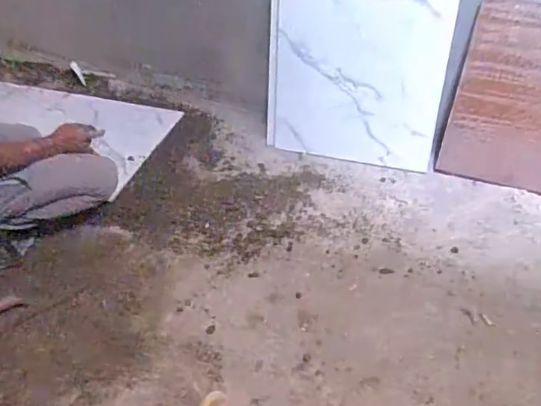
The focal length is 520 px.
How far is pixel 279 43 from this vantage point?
148.9cm

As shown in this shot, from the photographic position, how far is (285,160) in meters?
1.565

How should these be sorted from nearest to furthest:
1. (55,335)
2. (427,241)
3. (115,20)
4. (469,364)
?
(469,364) < (55,335) < (427,241) < (115,20)

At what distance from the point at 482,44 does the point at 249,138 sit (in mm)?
721

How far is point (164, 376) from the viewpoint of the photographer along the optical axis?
1.099 metres

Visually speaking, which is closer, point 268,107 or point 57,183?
point 57,183

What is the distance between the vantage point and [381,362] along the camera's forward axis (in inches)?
43.25

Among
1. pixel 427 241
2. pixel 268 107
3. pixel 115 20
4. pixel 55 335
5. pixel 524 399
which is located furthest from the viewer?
pixel 115 20

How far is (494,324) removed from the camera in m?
1.115

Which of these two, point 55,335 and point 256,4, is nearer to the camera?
point 55,335

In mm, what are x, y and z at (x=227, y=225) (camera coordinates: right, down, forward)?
(-117, 62, 1394)

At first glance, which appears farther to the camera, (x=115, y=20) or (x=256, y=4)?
(x=115, y=20)

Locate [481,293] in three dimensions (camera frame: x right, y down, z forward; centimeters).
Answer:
(48.0, 20.6, 117.4)

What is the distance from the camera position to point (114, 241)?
53.23 inches

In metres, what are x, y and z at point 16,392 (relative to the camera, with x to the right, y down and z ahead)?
(-0.542, 0.406, 1.080)

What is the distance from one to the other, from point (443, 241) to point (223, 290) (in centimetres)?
56.1

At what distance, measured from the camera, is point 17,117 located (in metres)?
1.724

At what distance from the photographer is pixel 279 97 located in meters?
1.545

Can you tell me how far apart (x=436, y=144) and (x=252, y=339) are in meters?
0.719

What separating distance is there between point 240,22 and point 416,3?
0.619 m

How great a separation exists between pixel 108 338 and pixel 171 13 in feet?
3.796

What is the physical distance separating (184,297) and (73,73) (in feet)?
3.566

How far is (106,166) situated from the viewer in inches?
52.77
